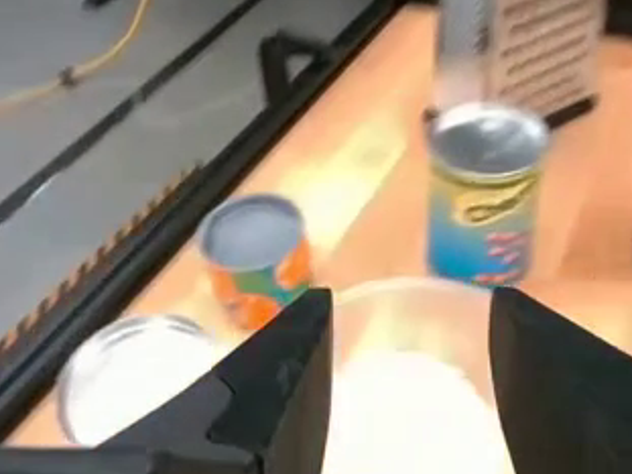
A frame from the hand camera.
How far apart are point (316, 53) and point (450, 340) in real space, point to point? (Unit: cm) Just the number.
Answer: 32.4
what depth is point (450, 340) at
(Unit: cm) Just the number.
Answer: 37.5
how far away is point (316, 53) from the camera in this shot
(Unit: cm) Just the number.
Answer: 59.3
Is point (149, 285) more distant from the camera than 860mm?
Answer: no
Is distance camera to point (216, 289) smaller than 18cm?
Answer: no
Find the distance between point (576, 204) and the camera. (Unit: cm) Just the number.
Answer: 45.3
